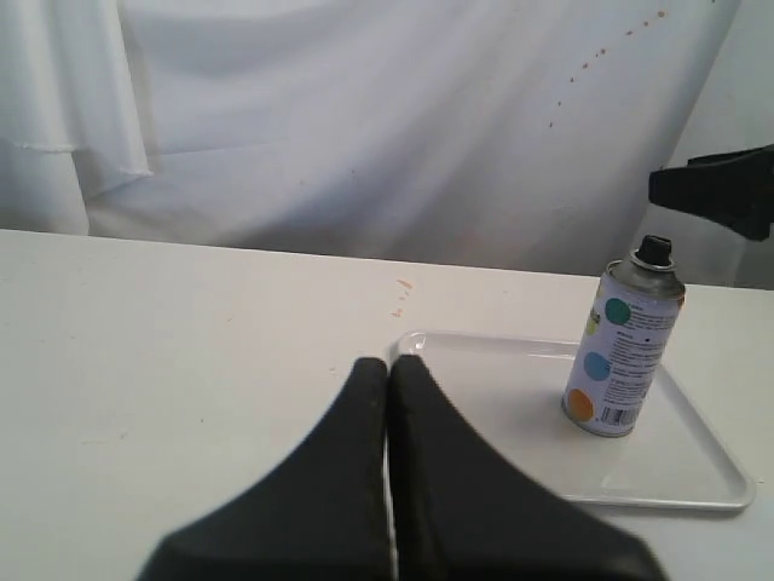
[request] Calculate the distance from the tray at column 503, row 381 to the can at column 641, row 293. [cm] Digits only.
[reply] 15.9
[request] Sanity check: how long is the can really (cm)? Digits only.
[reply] 17.2
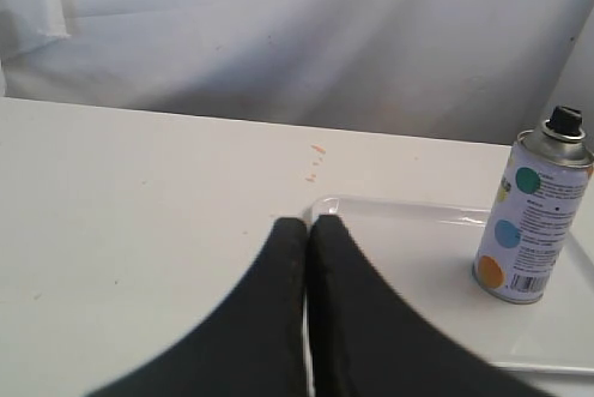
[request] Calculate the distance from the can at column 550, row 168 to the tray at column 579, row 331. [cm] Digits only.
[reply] 14.2
